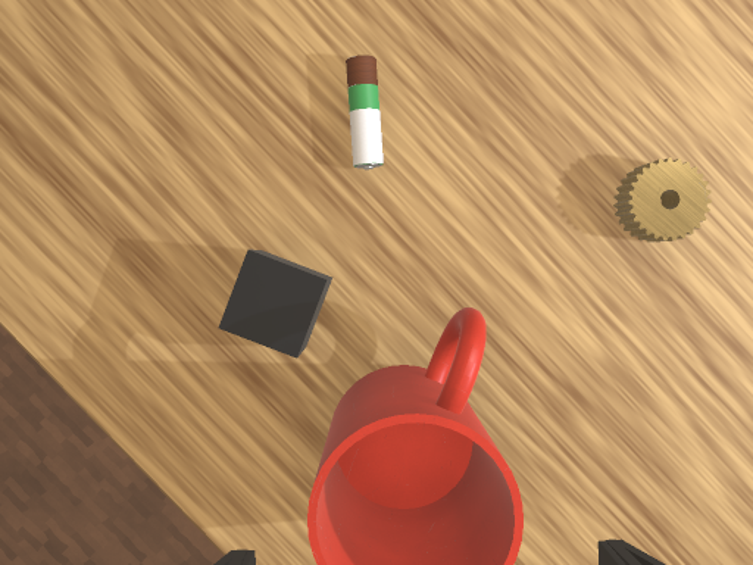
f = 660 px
1. Please report the left/right offset of the cube at 275,302 from the gripper.
A. 5.6 centimetres left
B. 5.6 centimetres right
A.
2. Please report the left/right offset of the gear at 675,197 from the gripper.
A. 12.6 centimetres left
B. 12.6 centimetres right
B.
3. Please report the left/right offset of the point at 362,31 from the gripper.
1.9 centimetres left
4. Please report the left/right offset of the battery at 363,112 from the gripper.
1.8 centimetres left
5. Please report the left/right offset of the point at 336,52 from the gripper.
A. 3.2 centimetres left
B. 3.2 centimetres right
A.
6. Please report the left/right offset of the point at 749,13 from the gripper.
A. 16.7 centimetres right
B. 16.7 centimetres left
A.
